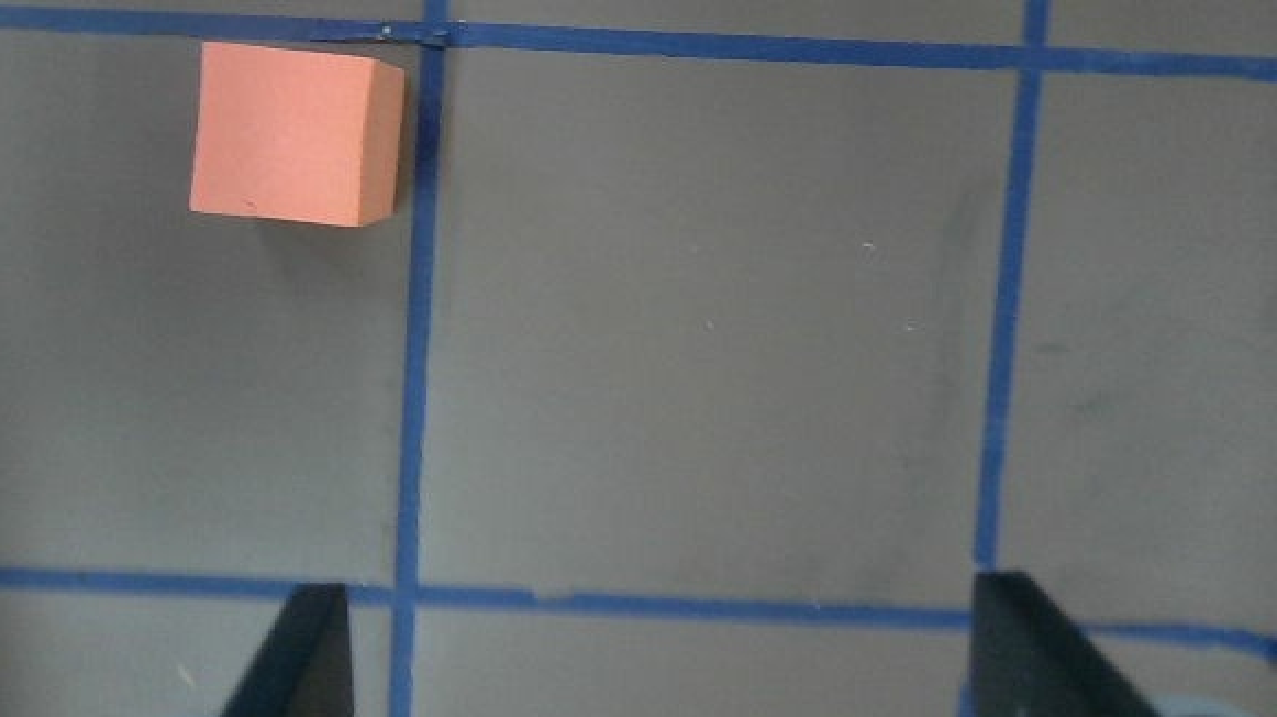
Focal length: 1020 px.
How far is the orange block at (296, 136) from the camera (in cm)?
36.0
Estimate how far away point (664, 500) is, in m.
0.431
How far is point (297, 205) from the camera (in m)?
0.362
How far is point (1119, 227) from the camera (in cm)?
41.9
